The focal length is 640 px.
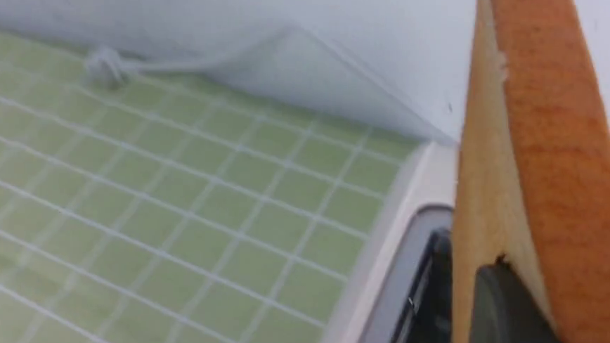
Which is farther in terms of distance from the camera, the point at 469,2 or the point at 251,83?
the point at 251,83

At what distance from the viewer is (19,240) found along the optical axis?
51.7 centimetres

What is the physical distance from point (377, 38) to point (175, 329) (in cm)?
25.9

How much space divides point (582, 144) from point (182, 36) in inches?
19.90

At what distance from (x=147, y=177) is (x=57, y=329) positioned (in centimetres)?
14.4

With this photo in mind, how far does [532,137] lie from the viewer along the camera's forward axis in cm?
11.4

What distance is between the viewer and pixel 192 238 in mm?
498

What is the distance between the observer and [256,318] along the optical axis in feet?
1.47

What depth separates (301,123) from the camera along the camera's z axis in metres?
0.57

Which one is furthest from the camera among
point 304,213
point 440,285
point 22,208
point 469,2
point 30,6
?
point 30,6

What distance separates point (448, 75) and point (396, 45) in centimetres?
4.5

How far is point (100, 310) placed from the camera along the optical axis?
468 mm

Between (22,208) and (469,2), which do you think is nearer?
(469,2)

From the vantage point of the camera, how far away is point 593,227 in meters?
0.10

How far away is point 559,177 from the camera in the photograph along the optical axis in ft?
0.35

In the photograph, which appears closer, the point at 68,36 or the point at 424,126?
the point at 424,126

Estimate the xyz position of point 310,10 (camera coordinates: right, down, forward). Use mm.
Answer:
(5, -124, 489)

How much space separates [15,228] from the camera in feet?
1.73

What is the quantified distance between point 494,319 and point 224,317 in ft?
1.24

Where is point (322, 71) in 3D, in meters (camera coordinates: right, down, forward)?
(0.015, -0.084, 0.532)

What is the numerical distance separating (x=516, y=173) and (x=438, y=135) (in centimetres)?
42.1

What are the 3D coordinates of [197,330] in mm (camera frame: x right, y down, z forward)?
(-75, 111, 448)

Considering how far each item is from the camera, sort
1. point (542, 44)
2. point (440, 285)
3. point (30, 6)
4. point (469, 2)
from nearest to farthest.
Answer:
point (542, 44) → point (440, 285) → point (469, 2) → point (30, 6)
